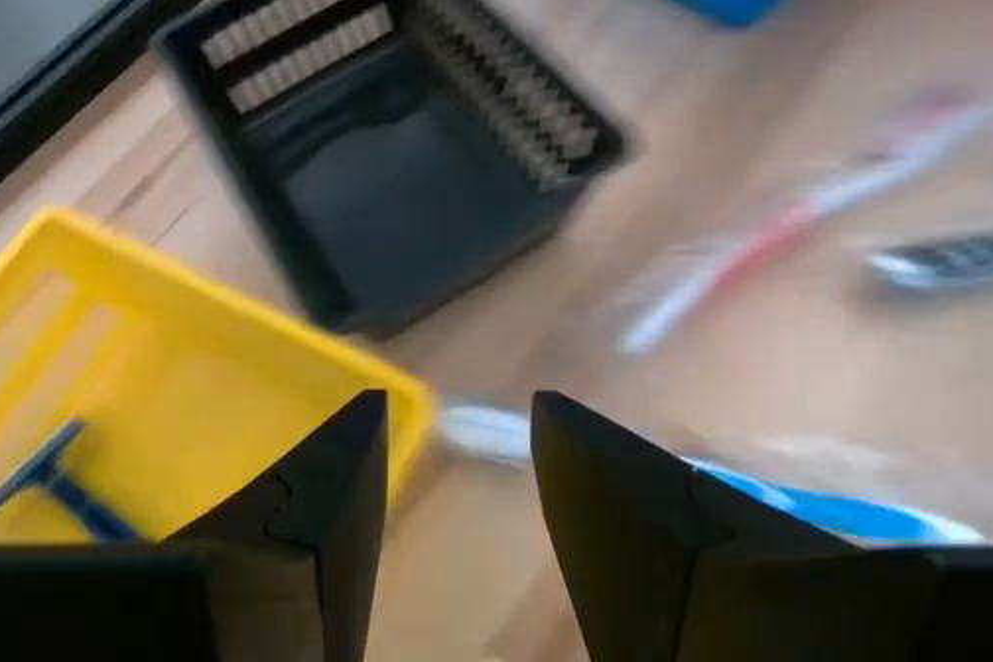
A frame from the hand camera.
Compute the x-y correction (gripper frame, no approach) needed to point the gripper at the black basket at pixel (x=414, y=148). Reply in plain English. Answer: To center the black basket at pixel (x=414, y=148) on the tool axis, the gripper moves 0.7 centimetres left and 2.9 centimetres up.
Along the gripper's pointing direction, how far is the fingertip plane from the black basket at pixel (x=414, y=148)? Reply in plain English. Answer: Along the gripper's pointing direction, the black basket lies ahead of the fingertips by 18.2 centimetres.
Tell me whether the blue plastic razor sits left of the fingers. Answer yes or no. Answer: Yes
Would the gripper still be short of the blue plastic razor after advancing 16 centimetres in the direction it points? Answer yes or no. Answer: No
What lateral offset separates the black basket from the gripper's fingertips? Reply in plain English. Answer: The horizontal offset in the image from the tool tip to the black basket is 0.7 centimetres left.
